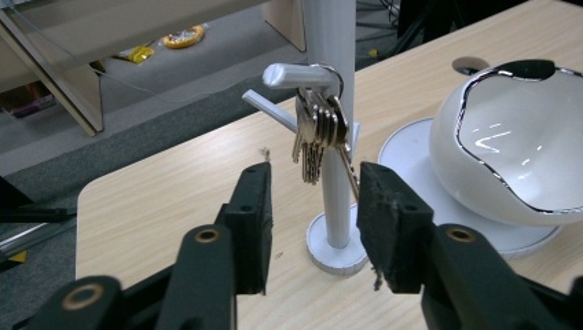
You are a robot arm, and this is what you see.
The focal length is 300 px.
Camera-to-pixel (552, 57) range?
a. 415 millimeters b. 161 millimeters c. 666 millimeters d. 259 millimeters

a.

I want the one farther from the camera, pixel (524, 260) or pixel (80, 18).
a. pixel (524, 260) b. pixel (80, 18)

b.

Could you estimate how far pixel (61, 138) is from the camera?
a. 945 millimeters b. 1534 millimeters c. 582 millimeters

b.

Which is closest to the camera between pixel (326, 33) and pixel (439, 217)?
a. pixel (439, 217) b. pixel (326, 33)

b.

